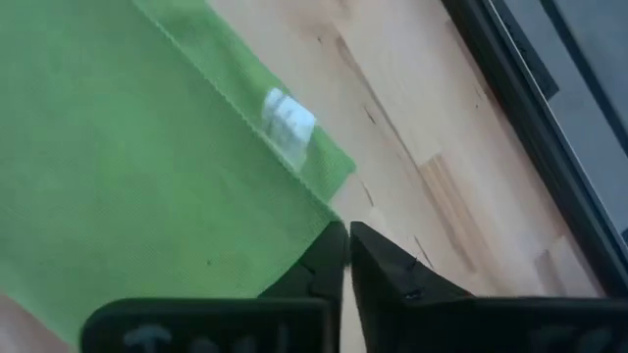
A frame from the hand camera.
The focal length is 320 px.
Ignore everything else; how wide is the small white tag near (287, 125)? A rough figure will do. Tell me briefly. Measured across, the small white tag near (287, 125) comes to 0.04 meters.
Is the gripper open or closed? Closed, or nearly so.
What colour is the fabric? The fabric is green.
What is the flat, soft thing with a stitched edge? It looks like a folded cloth or towel.
